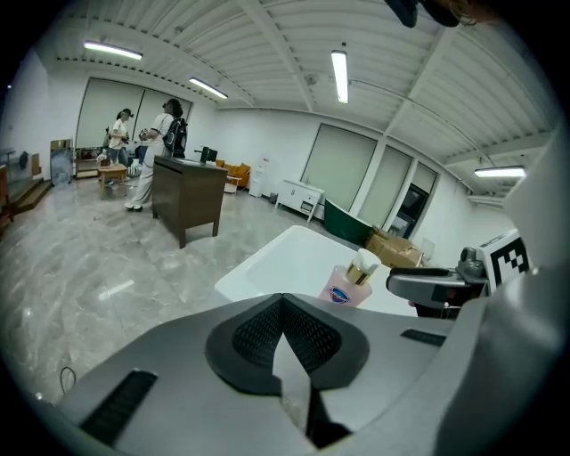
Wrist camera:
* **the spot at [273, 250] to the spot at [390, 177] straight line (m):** 3.78
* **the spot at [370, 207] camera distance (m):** 3.09
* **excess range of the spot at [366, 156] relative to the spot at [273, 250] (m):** 2.24
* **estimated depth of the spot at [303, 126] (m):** 3.14
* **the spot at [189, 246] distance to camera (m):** 1.16
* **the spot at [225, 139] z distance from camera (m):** 4.08
